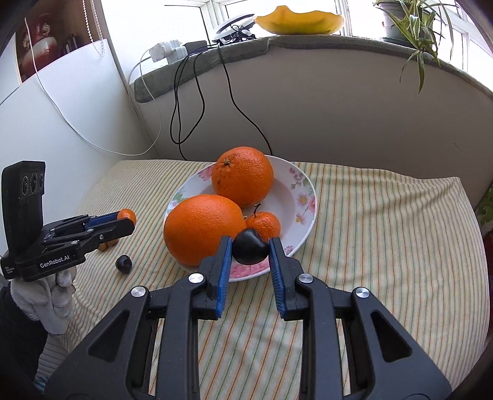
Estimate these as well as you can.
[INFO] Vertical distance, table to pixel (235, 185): 0.049 m
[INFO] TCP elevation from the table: 0.064 m
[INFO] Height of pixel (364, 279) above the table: 0.000 m
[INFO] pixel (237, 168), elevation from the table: 0.061 m
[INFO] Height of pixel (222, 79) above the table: 0.114 m
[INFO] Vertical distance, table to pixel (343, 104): 0.046 m
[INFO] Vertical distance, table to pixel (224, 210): 0.067 m
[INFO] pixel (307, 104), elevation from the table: 0.042 m
